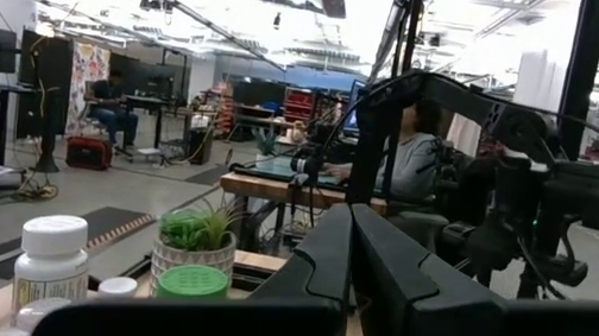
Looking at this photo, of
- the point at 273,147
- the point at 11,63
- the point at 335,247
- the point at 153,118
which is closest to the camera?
the point at 335,247

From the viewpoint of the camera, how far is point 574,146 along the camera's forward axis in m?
0.598

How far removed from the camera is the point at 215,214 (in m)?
0.640

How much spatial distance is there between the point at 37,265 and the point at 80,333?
32.7 centimetres

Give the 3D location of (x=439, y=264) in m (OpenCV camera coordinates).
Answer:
(0.026, 0.018, 0.070)

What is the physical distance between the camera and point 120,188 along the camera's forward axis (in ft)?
14.198

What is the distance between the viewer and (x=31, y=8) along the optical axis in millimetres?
4996

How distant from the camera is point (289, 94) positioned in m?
5.583

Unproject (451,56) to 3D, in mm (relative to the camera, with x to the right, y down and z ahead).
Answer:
(2180, -1605, 5356)

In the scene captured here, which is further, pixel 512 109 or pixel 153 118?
pixel 153 118

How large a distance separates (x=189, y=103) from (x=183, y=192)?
6.265 feet

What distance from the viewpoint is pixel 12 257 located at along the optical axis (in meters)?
2.538

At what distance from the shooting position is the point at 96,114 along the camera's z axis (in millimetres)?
5234

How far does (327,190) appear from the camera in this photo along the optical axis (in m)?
1.800

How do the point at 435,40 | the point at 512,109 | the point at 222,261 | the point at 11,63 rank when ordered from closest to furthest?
the point at 512,109, the point at 222,261, the point at 11,63, the point at 435,40

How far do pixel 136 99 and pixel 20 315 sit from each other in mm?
5683

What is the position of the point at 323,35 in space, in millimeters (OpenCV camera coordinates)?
(357, -1921, 5485)

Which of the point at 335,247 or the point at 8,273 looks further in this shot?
the point at 8,273

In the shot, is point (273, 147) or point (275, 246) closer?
point (273, 147)

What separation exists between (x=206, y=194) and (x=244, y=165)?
2550 millimetres

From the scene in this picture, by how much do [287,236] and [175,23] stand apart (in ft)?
13.538

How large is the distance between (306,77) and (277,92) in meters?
0.477

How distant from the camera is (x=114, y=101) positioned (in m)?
5.324
